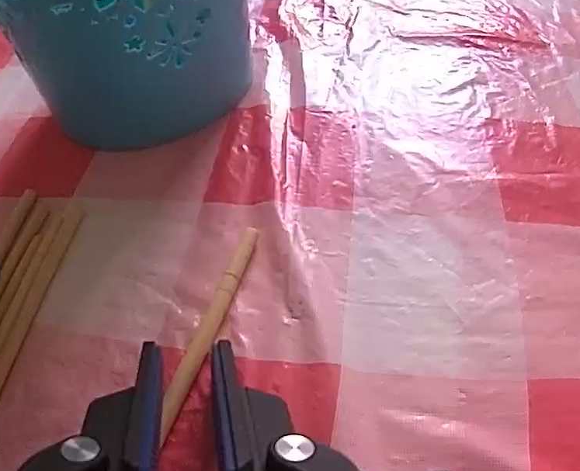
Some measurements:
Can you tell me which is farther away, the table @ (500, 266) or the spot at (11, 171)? spot at (11, 171)
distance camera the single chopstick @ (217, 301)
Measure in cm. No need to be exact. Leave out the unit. 14
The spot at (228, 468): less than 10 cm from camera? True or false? True.
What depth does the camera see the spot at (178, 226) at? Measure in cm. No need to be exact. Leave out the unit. 16
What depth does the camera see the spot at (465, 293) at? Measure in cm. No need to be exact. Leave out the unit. 14
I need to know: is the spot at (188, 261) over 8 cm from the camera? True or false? True.
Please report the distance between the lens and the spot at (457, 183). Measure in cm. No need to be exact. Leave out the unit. 17
